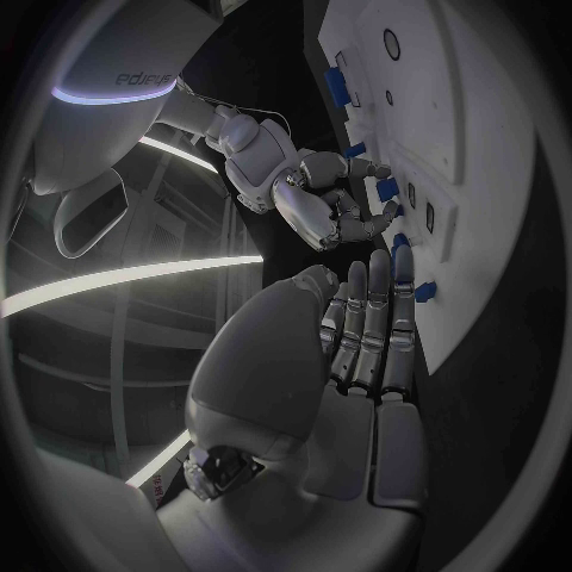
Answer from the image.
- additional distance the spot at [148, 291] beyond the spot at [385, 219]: 1.55 m
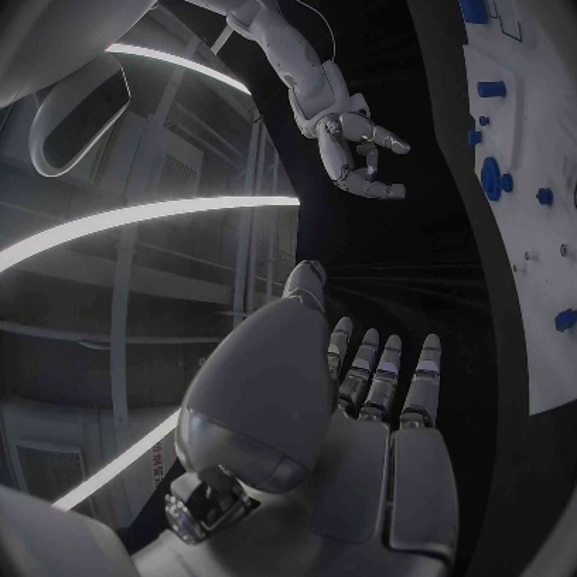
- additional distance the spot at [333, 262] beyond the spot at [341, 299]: 0.27 m
